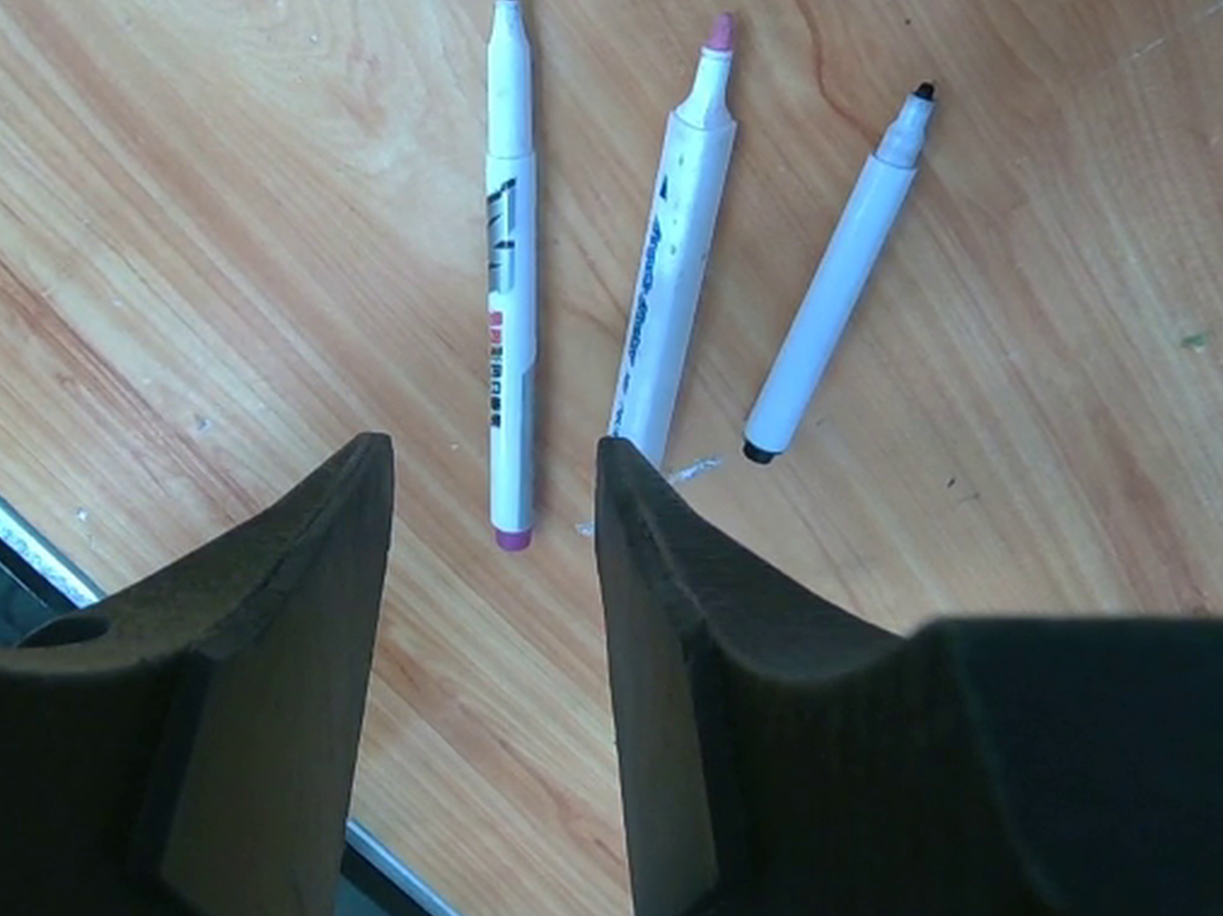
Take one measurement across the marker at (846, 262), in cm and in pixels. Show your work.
Real size ≈ 8.4 cm
Edge pixels: (754, 461), (930, 84)
Size in the image = √((930 − 754)² + (461 − 84)²) = 416 px
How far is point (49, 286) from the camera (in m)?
0.232
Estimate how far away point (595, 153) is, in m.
0.188
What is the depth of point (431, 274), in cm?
20.9
